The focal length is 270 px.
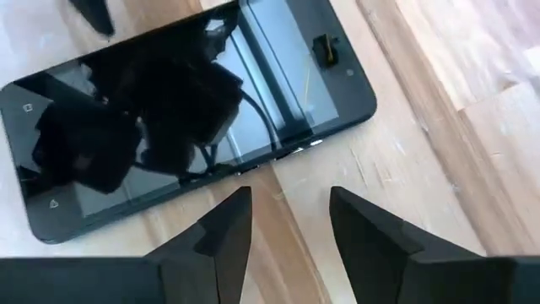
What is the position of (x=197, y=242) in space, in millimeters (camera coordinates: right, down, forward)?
(-16, 20, 61)

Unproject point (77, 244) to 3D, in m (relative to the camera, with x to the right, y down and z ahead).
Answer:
(-0.082, 0.039, 0.115)

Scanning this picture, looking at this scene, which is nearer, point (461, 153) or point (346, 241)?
point (346, 241)

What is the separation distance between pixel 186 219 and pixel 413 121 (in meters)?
0.111

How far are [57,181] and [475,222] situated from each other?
17.8cm

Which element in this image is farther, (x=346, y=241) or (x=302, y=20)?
(x=302, y=20)

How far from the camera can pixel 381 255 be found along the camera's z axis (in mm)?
69

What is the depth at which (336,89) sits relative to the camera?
0.387 ft

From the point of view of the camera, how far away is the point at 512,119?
0.128 m

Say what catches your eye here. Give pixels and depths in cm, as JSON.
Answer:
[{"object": "black smartphone", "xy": [186, 110], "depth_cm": 11.6}]

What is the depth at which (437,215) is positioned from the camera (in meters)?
0.120

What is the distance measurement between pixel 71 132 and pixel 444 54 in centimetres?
17.3

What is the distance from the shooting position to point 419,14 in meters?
0.137

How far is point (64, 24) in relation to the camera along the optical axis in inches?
5.25

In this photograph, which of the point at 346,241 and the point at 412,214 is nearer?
the point at 346,241

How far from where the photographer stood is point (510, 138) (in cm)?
12.6

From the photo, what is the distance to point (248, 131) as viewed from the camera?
11.5 centimetres

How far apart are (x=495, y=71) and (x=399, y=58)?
0.155ft
